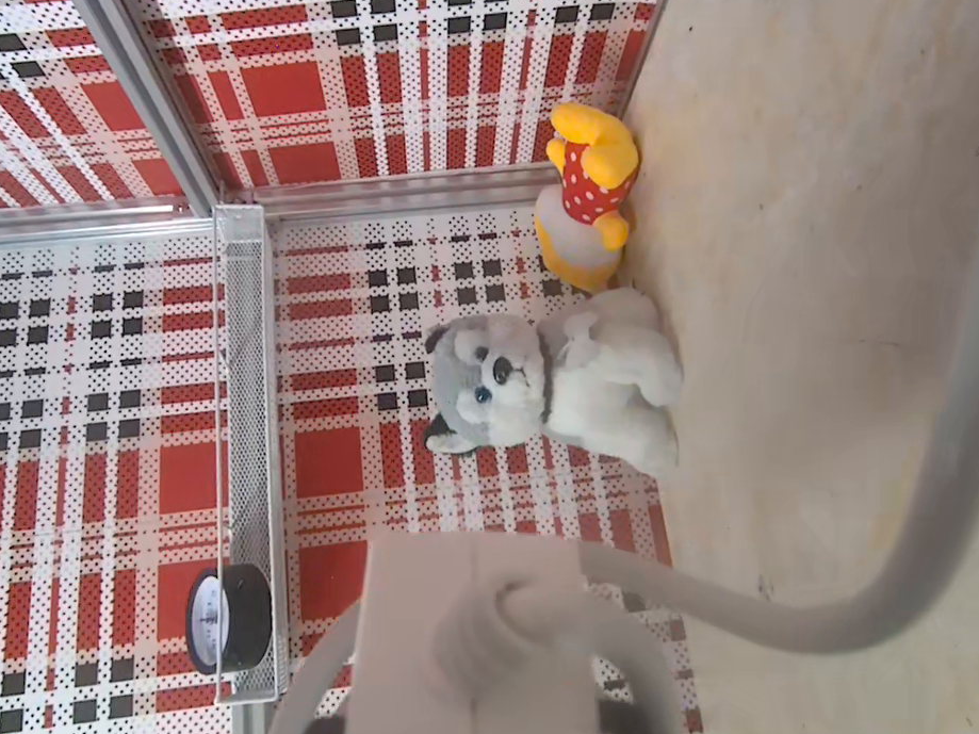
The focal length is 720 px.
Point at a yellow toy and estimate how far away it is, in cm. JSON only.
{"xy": [582, 212], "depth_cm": 72.4}
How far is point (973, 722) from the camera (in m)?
0.321
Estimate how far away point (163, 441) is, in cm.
78.0
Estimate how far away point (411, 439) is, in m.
0.797
